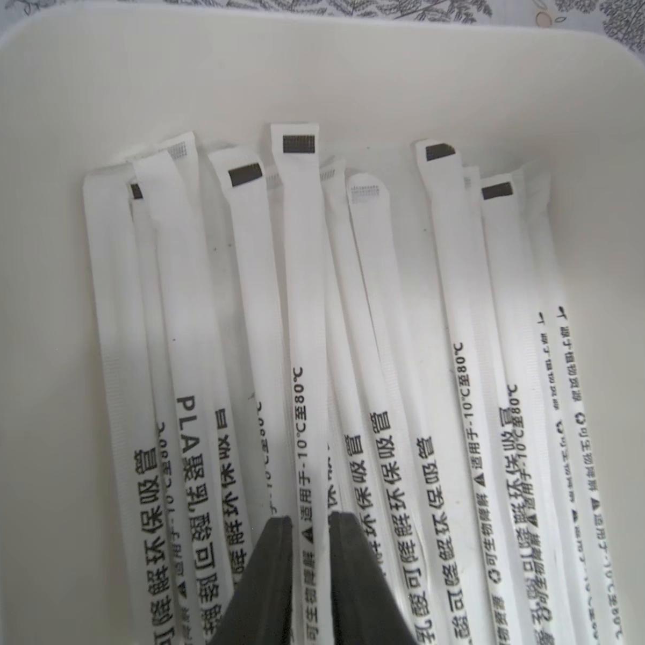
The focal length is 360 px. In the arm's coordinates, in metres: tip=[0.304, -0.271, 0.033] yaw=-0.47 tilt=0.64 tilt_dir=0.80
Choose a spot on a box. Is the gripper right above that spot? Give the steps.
Box: pixel (118, 100)
Going straight down, the gripper lands at: (297, 514)
Error right in the picture ≈ -0.051 m
Error up in the picture ≈ 0.107 m
Picture right, in the arm's axes = (cos(yaw), sin(yaw)) = (cos(-0.47), sin(-0.47)) = (0.892, -0.453)
Picture up, in the arm's axes = (-sin(yaw), cos(yaw)) = (0.453, 0.892)
Move = error right × picture right + error up × picture up = -0.051 × (0.892, -0.453) + 0.107 × (0.453, 0.892) = (0.003, 0.119) m
Goal = tip + move = (0.304, -0.271) + (0.003, 0.119) = (0.307, -0.152) m
Distance to move = √(0.003² + 0.119²) = 0.119 m
Lined up (within 0.02 m)? 0.119 ≥ 0.02, so no
